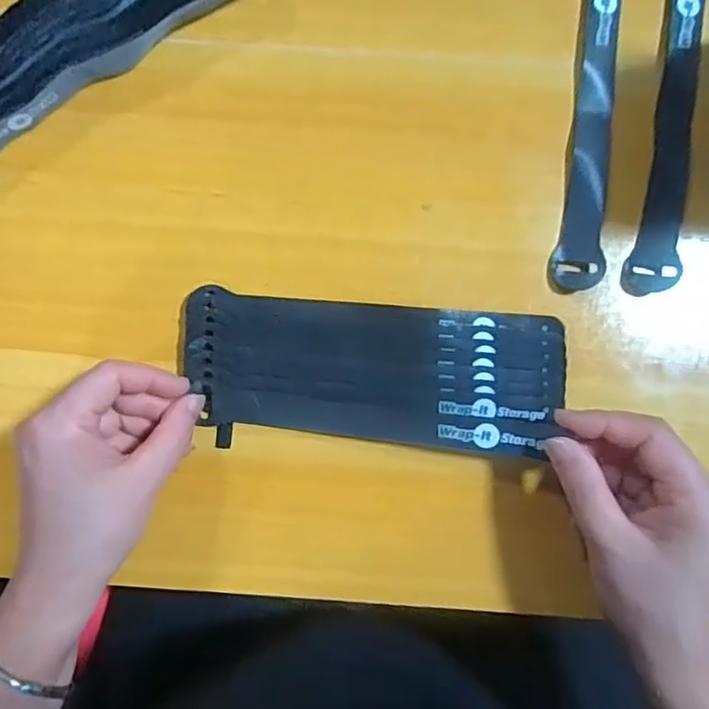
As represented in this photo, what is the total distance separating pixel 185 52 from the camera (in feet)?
1.129

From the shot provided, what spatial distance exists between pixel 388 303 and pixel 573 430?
11.5cm

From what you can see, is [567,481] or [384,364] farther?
[384,364]

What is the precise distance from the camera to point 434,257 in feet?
1.119

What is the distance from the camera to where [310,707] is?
0.276 meters

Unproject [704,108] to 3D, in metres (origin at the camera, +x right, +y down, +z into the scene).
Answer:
(0.195, -0.137, 0.355)

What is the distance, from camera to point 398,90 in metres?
0.344

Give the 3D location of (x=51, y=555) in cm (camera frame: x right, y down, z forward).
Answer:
(-13.5, 8.9, 26.6)

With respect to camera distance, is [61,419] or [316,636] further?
[316,636]

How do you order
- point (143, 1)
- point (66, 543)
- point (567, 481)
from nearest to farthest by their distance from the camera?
point (66, 543), point (567, 481), point (143, 1)

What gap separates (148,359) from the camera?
1.083 feet

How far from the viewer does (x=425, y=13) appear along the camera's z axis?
345 millimetres

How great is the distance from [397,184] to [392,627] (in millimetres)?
238

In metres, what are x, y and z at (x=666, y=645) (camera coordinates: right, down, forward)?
(0.136, 0.127, 0.276)

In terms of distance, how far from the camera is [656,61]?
1.180 feet

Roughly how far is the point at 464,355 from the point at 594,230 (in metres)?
0.100

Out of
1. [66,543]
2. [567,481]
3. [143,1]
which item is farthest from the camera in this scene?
[143,1]

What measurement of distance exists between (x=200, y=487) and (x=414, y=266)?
0.547 ft

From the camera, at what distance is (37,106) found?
1.067 ft

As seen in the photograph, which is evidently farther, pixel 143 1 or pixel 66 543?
pixel 143 1

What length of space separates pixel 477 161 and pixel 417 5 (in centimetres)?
9.4

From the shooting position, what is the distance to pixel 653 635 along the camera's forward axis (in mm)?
279

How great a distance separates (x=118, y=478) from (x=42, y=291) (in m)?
0.122
